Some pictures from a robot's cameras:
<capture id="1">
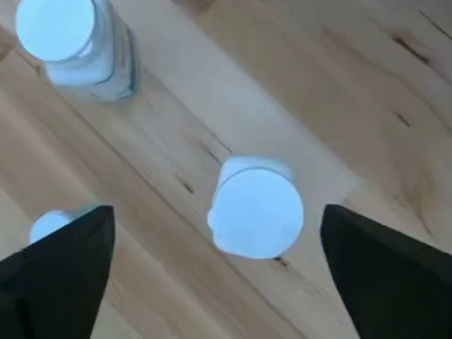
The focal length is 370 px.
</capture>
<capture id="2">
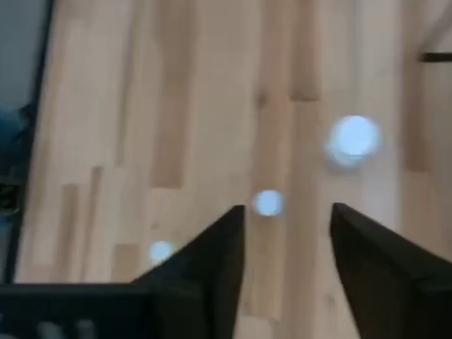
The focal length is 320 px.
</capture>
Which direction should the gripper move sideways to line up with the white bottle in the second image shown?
Right.
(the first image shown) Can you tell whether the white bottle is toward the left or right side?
Left.
